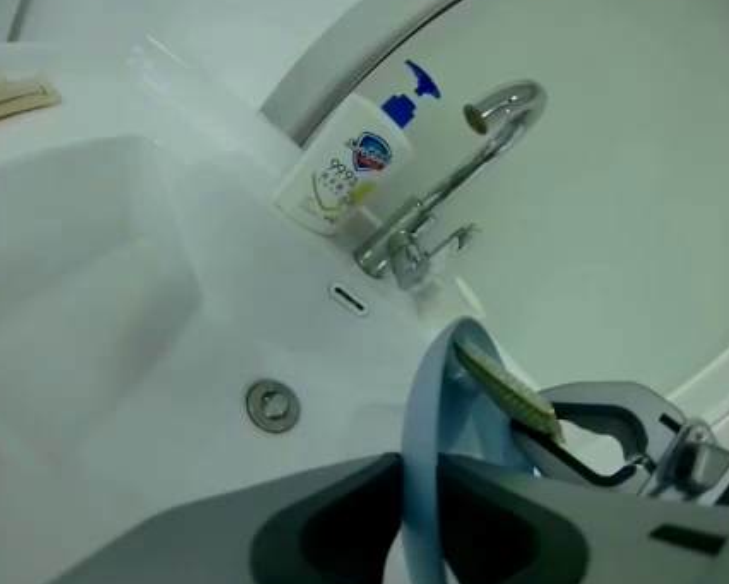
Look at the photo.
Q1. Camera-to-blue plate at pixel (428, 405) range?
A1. 9.7 centimetres

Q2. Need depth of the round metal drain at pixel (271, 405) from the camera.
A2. 28.0 centimetres

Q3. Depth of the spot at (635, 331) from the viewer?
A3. 50.6 centimetres

